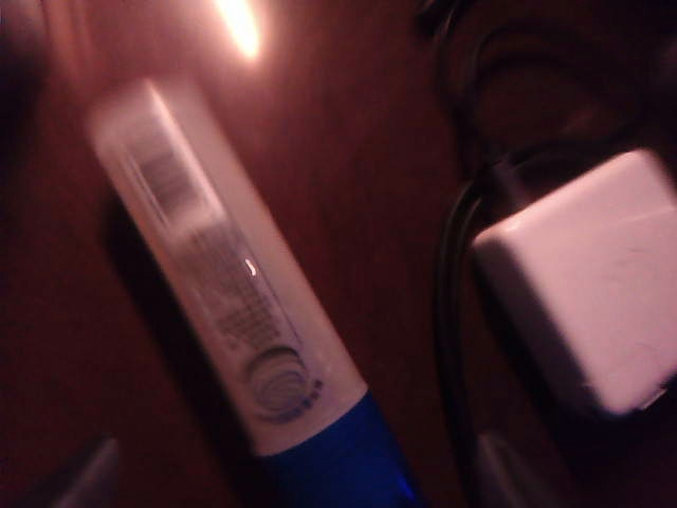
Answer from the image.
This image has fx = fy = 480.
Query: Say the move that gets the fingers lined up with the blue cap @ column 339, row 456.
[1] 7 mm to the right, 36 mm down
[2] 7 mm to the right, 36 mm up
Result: [1] 7 mm to the right, 36 mm down
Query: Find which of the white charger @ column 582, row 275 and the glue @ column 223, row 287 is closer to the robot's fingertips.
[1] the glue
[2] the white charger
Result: [1] the glue
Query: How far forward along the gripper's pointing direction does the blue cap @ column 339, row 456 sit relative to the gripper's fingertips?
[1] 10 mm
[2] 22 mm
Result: [2] 22 mm
